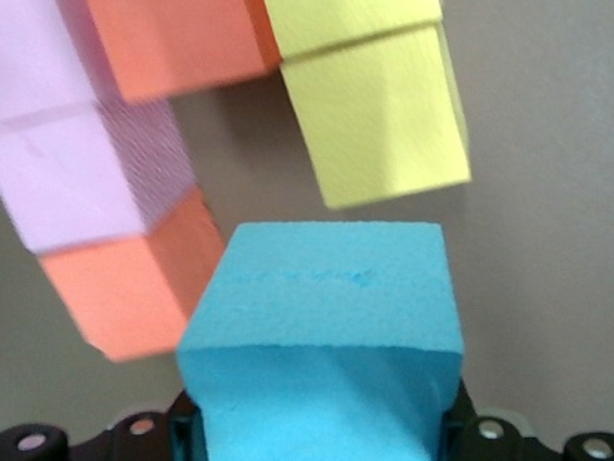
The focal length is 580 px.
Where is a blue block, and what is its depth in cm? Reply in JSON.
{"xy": [320, 350], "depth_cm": 11.7}
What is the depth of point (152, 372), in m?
0.361
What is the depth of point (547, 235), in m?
0.289
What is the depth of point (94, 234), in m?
0.258
